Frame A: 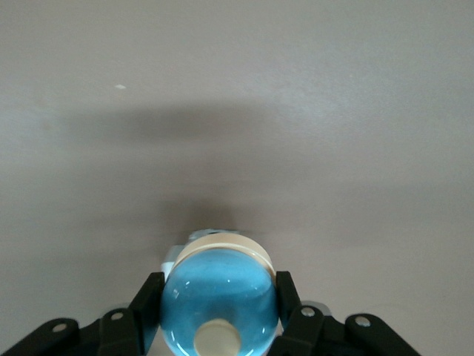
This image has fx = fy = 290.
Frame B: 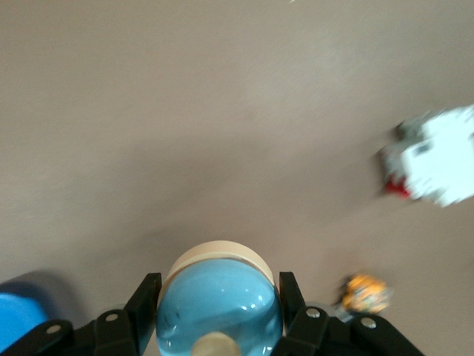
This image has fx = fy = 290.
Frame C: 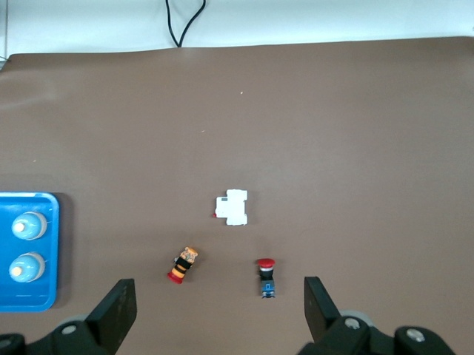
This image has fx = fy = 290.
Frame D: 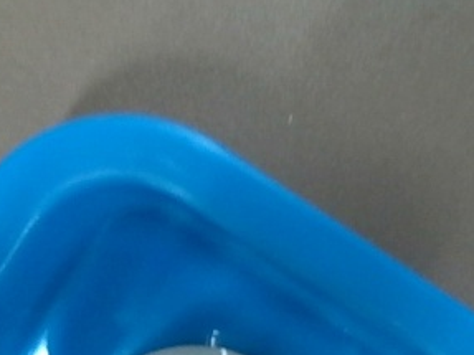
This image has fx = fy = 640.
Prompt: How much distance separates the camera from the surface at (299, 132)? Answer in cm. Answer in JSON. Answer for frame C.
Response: {"value_cm": 66.7}

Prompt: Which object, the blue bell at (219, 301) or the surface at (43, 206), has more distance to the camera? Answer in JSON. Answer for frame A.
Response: {"value": "surface at (43, 206)"}

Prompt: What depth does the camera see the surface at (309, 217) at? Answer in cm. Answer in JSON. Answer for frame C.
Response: {"value_cm": 65.6}

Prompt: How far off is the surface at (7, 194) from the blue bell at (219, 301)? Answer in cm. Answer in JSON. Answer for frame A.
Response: {"value_cm": 27.0}

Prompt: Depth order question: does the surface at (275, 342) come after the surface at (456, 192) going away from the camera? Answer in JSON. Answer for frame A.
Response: {"value": false}

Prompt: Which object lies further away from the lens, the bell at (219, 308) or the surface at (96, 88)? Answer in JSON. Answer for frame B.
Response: {"value": "surface at (96, 88)"}

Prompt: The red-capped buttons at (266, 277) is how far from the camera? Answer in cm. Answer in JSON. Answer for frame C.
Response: {"value_cm": 61.8}

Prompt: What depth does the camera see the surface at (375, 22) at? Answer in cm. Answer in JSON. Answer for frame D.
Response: {"value_cm": 15.6}

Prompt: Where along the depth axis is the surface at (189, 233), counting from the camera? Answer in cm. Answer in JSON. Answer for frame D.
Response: {"value_cm": 16.1}

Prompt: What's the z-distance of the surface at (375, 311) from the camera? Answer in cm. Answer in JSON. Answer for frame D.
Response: {"value_cm": 13.2}

